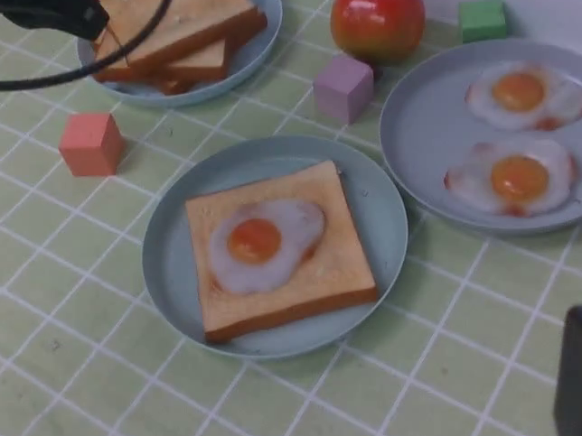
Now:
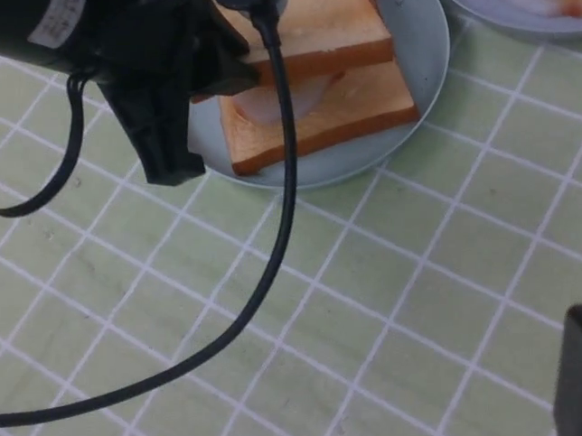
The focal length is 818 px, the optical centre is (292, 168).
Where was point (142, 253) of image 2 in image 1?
[110, 417]
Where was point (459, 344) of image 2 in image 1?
out of view
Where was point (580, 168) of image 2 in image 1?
[522, 352]
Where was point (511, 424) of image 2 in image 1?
out of view
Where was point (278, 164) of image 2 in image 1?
[248, 335]
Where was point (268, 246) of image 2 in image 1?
[233, 415]
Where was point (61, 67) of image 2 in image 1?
moved
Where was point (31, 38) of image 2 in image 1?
moved
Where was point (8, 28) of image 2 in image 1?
moved
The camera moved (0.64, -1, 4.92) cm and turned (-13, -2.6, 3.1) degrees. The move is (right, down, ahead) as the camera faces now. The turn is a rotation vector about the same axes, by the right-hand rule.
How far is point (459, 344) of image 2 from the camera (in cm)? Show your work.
Same point in image 1: out of view, so can't triangulate
Estimated depth ≈ 42.6 cm
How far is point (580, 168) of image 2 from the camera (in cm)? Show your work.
Same point in image 1: (522, 352)
Lens distortion: small
Without the rotation = (522, 352) rotated by (13, 2.6, -3.1) degrees = (562, 151)
Parallax in x = 562 - 580 = -18 px
Pixels from centre = 562 - 292 = 270 px
Depth = (focal length × move right - pixels from centre × move ahead) / parallax = (818 × 0.64 - 270 × 4.92) / (-18) = (523.52 - 1328.4) / (-18) = -804.88 / (-18) = 44.7 cm
